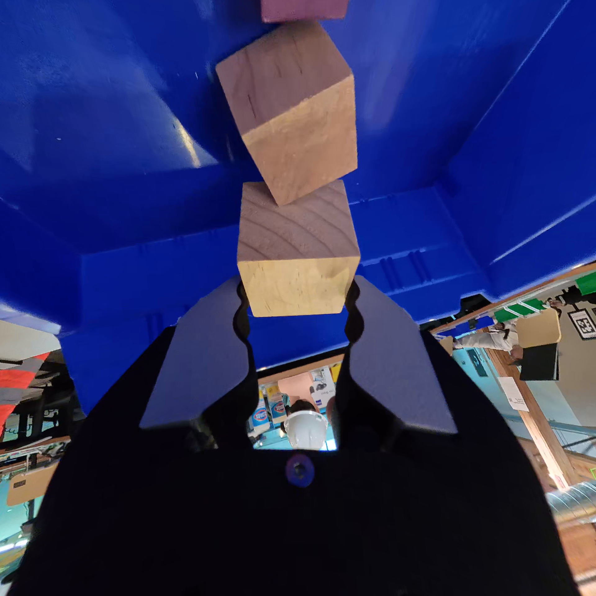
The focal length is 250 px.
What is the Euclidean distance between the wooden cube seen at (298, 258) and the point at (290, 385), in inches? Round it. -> 52 in.
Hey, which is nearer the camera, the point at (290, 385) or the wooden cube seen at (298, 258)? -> The wooden cube seen at (298, 258).
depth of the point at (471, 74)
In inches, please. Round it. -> 5 in.
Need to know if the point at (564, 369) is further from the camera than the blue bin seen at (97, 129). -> Yep.
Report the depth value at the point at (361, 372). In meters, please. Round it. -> 0.07 m.
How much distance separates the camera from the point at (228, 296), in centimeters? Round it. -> 11 cm.
